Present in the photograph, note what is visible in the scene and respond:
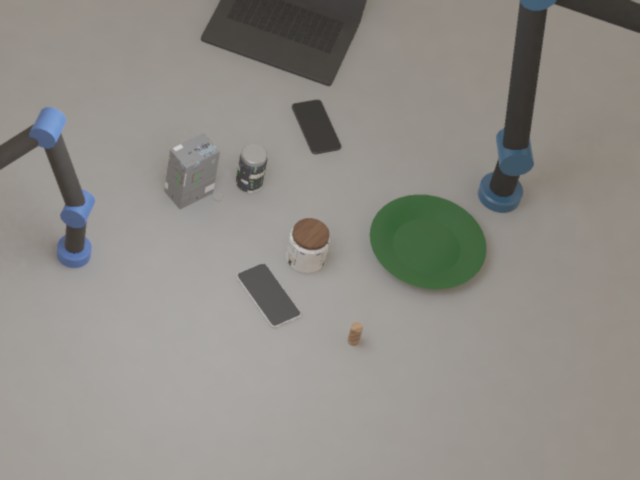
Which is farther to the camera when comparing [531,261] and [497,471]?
[531,261]

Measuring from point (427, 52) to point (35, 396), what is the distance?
4.494 feet

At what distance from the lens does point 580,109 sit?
16.230 ft

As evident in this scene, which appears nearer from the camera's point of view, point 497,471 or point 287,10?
point 497,471

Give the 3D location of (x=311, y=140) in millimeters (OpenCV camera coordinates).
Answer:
(-20, -229, 4752)

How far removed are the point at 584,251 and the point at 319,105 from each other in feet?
2.31

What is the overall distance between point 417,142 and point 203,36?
1.875ft

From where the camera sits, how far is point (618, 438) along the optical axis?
4385 millimetres

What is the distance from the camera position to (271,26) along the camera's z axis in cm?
494.5

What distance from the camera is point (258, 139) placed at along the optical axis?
4.74 metres

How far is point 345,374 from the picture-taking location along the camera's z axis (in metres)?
4.38

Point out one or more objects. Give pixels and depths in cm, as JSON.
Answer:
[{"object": "cylinder", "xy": [355, 334], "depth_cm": 439.5}, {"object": "plate", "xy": [428, 241], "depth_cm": 462.8}]

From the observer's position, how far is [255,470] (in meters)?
4.21

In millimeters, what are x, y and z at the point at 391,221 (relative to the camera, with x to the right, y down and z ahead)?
(161, -42, 4639)

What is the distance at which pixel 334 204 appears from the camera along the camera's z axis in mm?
4658

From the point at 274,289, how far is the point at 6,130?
0.72m

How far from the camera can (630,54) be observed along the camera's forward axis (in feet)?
16.68
